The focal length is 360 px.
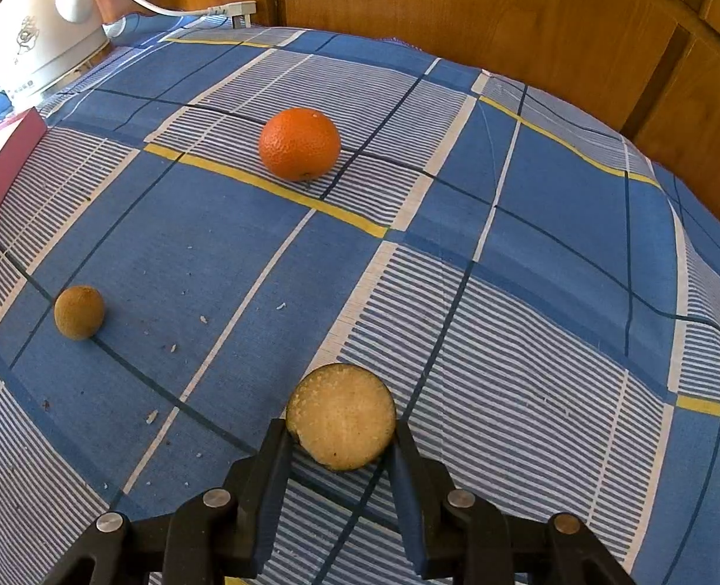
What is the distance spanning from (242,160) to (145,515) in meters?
0.18

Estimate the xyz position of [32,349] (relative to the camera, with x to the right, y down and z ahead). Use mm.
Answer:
(-157, 22, 118)

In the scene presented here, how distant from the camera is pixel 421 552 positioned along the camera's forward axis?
62 mm

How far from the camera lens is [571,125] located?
233 mm

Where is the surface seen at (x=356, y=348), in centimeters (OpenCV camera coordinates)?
(-0.1, 2.1, 13.4)

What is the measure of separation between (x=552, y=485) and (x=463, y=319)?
0.255 feet

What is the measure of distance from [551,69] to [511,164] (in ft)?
0.53

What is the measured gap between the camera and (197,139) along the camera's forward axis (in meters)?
0.19

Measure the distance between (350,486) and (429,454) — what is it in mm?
30

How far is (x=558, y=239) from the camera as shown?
17.0cm

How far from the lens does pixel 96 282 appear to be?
0.459 feet

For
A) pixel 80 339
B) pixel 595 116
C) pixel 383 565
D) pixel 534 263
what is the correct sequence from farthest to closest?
pixel 595 116 > pixel 534 263 > pixel 80 339 > pixel 383 565

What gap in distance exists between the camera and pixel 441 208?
171 mm

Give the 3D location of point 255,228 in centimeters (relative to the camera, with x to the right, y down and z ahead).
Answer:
(-4.7, -3.0, 15.9)

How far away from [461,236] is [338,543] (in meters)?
0.14

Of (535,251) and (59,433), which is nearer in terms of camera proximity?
(59,433)

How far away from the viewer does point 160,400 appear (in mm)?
117

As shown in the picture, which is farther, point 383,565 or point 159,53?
point 159,53

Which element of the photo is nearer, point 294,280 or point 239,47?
point 294,280

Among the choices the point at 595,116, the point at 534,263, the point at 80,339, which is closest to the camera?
the point at 80,339

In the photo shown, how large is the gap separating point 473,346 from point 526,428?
1.56 inches

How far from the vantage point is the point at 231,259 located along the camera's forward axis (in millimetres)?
150

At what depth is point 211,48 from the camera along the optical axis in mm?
261
